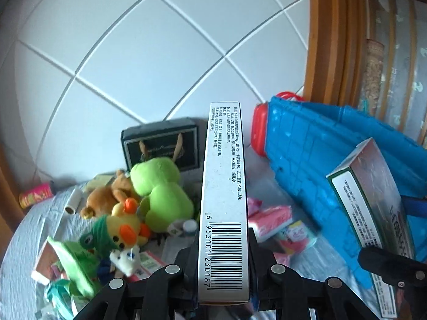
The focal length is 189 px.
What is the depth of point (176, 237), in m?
0.43
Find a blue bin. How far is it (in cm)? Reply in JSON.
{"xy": [318, 159], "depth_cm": 39.1}
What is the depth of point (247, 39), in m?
0.63
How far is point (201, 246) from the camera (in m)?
0.08
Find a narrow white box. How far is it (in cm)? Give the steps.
Position in the image: (225, 196)
Endpoints: (200, 203), (246, 203)
Span in pixels = 246 − 200 = 46 px
Real span ≈ 2.3 cm
Distance = focal length × real span ÷ span in pixels = 189 × 2.3 ÷ 46 = 9.4 cm
